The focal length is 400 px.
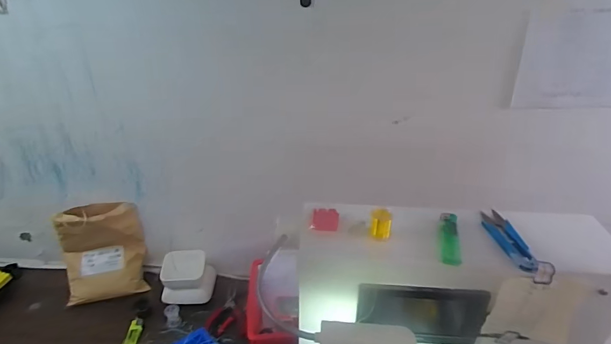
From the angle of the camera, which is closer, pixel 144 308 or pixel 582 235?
pixel 582 235

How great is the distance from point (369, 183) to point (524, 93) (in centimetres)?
29.9

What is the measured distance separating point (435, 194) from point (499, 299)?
356 millimetres

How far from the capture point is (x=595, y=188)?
672 millimetres

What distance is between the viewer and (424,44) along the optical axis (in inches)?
26.67

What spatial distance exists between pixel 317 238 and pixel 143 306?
0.484 m

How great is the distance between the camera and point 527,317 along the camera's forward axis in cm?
42.7

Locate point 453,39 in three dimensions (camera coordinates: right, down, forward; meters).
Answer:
(0.251, -0.226, 0.675)

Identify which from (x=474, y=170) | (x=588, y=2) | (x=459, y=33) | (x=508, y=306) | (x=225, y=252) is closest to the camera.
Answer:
(x=508, y=306)

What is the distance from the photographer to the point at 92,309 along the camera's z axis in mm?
748

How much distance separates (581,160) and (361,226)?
465mm

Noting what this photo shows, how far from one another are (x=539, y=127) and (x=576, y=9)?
0.631 ft

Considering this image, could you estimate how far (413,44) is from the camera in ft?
2.216

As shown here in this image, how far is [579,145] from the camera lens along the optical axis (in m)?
0.669

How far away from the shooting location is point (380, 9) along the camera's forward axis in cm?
64.0

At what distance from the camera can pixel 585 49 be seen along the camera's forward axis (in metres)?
0.600

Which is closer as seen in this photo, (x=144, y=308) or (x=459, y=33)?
(x=459, y=33)

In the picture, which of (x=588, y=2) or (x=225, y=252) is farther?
(x=225, y=252)

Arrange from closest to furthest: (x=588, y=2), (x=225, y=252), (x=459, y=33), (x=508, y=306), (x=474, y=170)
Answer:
(x=508, y=306) → (x=588, y=2) → (x=459, y=33) → (x=474, y=170) → (x=225, y=252)

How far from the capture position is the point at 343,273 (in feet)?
1.442

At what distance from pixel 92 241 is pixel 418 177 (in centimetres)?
63.2

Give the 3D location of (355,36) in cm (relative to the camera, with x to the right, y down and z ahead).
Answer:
(8.2, -22.1, 64.6)

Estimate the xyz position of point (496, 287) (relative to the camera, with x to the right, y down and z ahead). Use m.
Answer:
(0.200, 0.120, 0.414)
